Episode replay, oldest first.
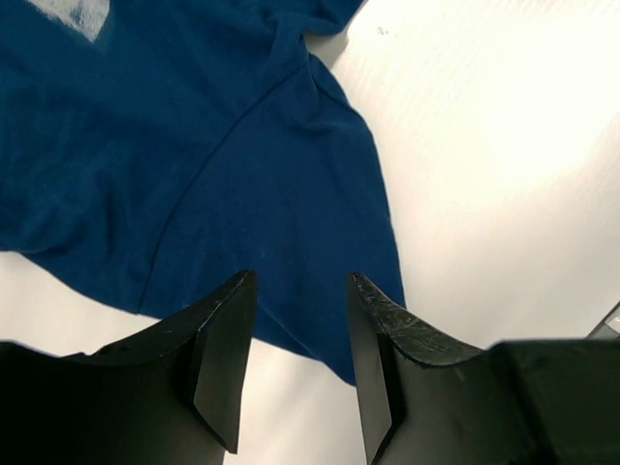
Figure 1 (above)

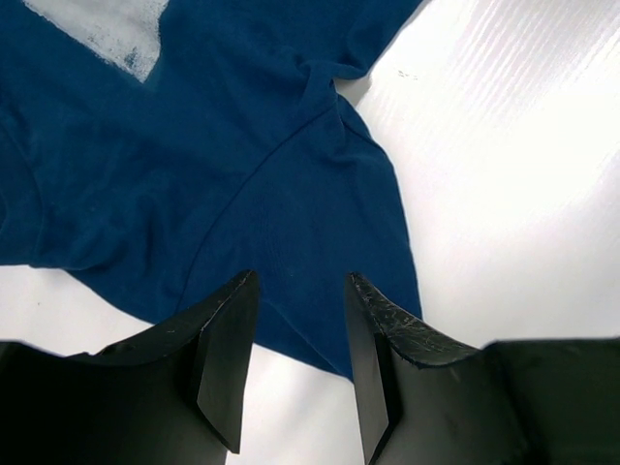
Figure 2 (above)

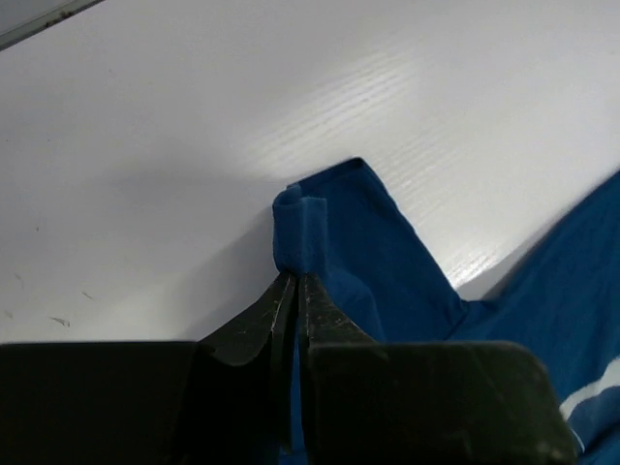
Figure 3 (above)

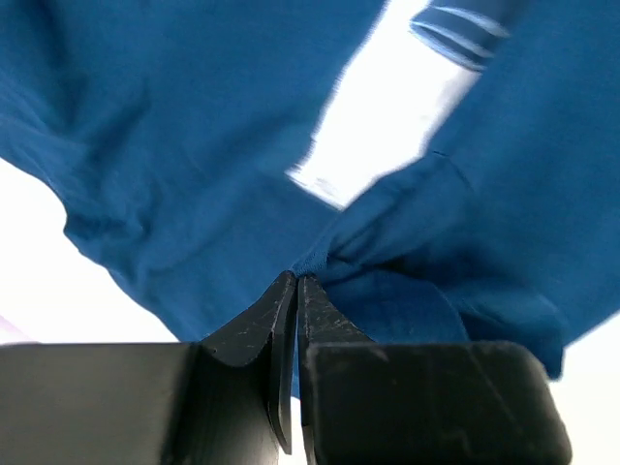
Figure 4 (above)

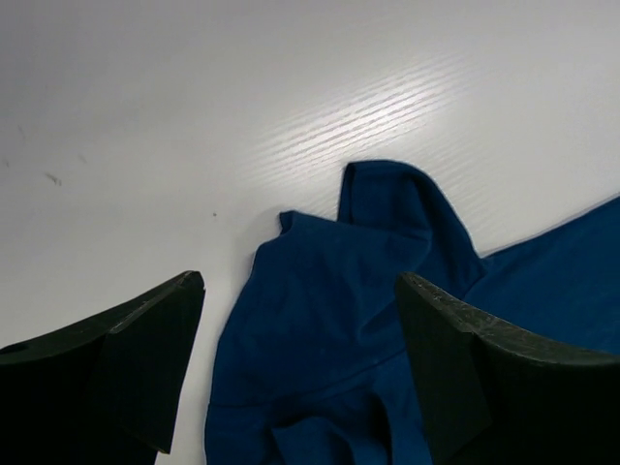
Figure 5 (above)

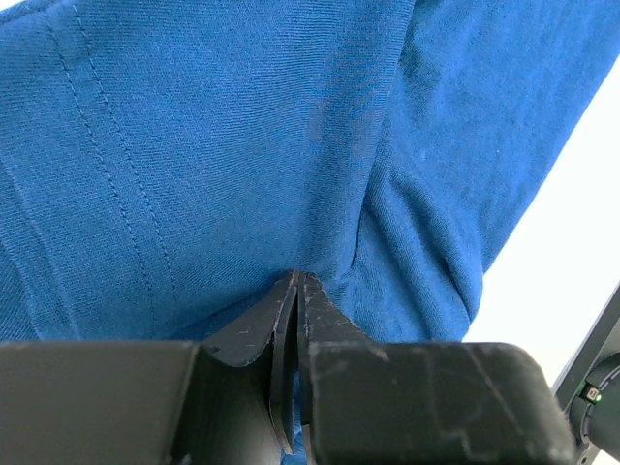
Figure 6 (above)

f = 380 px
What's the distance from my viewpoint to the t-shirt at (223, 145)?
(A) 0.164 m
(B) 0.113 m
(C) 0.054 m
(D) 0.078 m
(B)
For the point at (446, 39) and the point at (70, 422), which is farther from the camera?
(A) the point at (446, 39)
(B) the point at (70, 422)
(A)
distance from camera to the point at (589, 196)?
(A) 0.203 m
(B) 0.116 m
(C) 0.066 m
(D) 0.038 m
(A)
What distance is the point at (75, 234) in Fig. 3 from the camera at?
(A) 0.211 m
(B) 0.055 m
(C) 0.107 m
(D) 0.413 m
(A)
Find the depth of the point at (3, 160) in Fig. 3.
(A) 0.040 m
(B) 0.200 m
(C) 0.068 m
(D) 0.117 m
(B)
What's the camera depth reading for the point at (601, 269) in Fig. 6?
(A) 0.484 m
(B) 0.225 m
(B)
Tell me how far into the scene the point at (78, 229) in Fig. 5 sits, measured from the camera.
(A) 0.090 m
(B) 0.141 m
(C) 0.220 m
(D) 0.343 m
(C)
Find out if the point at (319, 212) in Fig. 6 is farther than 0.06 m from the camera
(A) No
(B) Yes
(B)
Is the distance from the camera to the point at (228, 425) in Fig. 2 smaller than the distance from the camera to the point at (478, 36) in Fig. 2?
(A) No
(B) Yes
(B)
